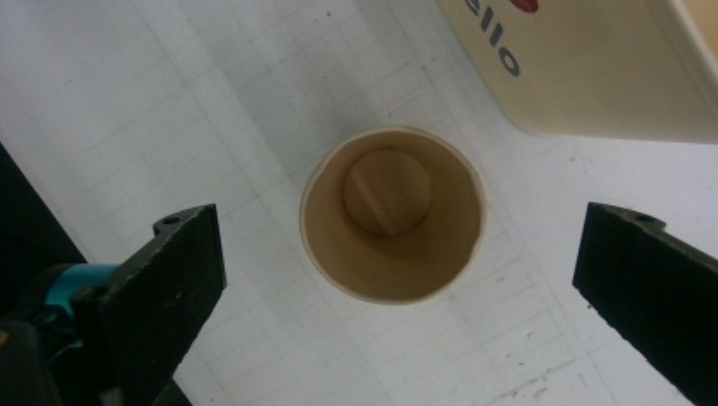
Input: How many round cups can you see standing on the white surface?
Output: There is one round cup.
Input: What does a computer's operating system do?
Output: It manages the computer's hardware and lets other programs run on it.
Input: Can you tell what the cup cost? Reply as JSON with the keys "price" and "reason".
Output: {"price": null, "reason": "The photo doesn't show what the cup cost, so I can't tell."}
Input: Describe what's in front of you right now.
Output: I'm looking down at a pale surface with faint grid lines, with an open tan cup near the middle. Part of a cream-coloured container with dark lettering is at the top right. My black gripper fingers reach in from the left and right, and there's a bit of teal by the left one.
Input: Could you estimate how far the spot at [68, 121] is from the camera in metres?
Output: 0.222 m.
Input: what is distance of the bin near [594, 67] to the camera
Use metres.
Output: 0.112 m.
